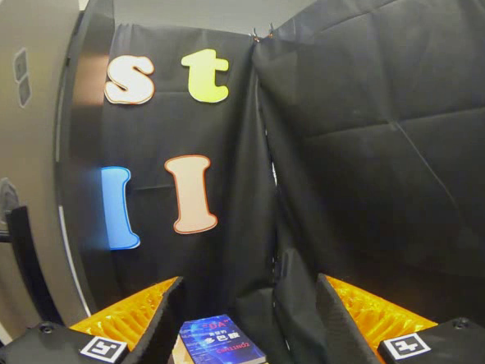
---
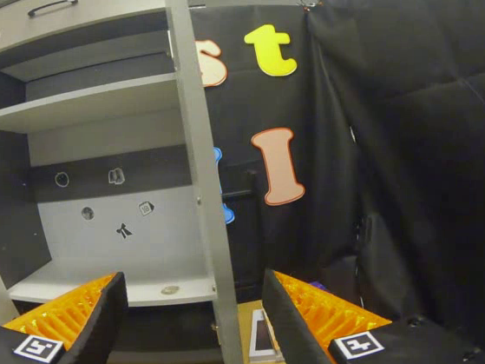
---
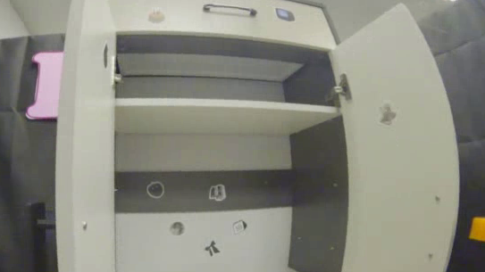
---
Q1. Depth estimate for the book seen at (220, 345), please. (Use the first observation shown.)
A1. Somewhere near 53.4cm.

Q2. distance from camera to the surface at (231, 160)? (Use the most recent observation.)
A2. Roughly 83.0cm from the viewpoint.

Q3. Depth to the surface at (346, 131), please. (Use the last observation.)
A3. I'd estimate 67.6cm.

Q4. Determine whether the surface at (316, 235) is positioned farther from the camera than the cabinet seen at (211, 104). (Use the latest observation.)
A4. Yes.

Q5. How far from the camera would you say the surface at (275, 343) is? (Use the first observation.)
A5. That's 84.2cm.

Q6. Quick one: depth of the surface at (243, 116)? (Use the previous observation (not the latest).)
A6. Approximately 97.0cm.

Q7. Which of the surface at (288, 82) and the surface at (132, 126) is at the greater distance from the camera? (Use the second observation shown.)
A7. The surface at (288, 82) is the farther one.

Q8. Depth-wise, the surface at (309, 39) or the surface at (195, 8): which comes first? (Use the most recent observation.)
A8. That would be the surface at (195, 8).

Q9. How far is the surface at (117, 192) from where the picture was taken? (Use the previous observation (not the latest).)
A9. Approximately 65.4cm.

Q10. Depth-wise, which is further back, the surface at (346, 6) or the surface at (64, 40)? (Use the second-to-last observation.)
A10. It would be the surface at (346, 6).

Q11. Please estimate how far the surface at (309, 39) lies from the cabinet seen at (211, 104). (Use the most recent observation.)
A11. That's roughly 35.4cm.

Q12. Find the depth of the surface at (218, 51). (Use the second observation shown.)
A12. Its depth is about 94.9cm.

